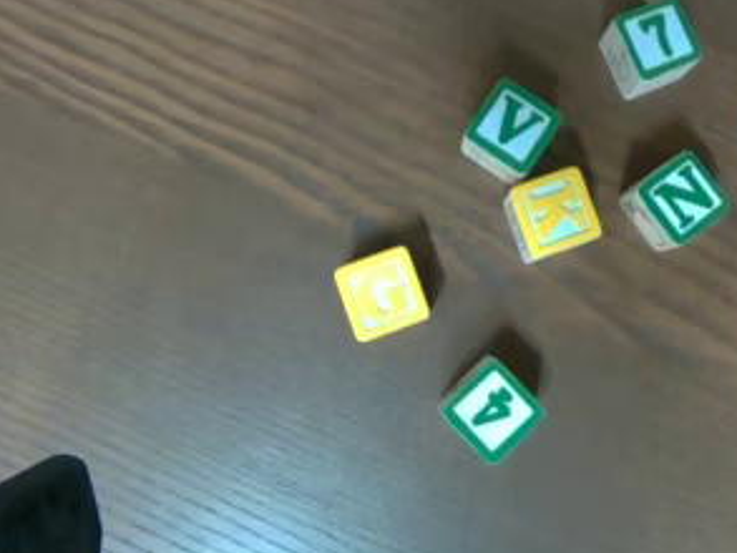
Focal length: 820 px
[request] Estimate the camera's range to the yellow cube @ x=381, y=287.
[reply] roughly 31.9 cm
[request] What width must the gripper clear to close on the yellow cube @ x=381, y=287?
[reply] roughly 3.0 cm
